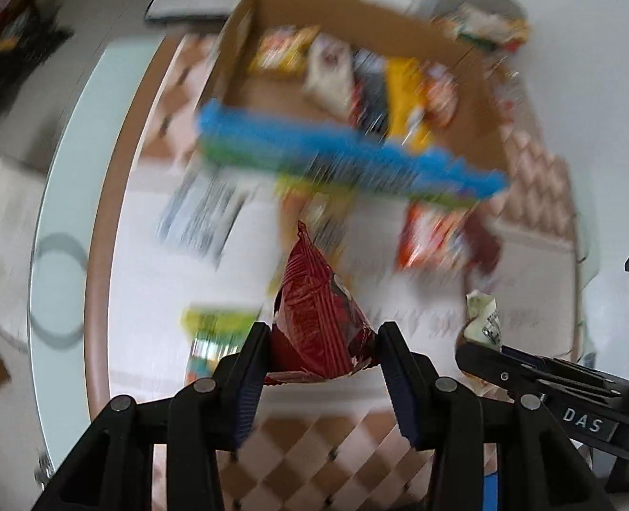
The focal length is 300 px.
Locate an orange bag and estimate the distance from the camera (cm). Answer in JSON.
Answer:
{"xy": [431, 233], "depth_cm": 33.1}

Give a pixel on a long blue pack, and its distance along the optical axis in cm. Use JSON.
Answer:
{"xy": [350, 157], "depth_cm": 24.2}

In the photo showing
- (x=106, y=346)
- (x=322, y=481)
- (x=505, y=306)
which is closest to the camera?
(x=106, y=346)

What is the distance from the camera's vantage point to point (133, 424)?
0.054 meters

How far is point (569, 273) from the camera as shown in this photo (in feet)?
1.504

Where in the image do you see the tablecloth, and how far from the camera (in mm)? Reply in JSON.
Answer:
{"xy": [321, 468], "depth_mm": 294}

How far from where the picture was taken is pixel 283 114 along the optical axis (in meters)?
0.329

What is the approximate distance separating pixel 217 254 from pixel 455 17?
3.309 feet

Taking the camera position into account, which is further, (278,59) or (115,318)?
(278,59)

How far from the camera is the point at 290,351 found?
3.79 inches

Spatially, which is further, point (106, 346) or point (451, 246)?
point (451, 246)

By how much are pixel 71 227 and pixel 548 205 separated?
795 mm

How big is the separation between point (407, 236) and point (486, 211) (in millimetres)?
176

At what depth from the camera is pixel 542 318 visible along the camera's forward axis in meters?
0.416

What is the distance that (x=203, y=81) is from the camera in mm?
311

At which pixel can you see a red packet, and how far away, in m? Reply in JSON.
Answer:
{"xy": [316, 315], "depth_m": 0.097}

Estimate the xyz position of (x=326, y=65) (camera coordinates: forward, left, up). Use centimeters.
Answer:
(31.6, -1.3, 23.9)

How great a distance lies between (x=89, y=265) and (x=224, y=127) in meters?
0.221

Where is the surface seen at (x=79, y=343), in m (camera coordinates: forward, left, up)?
(0.248, 0.271, -0.102)

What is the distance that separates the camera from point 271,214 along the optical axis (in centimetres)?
31.6

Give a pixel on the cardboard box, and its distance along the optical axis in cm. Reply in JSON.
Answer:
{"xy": [359, 18], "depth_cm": 29.6}

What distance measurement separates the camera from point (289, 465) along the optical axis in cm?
28.6
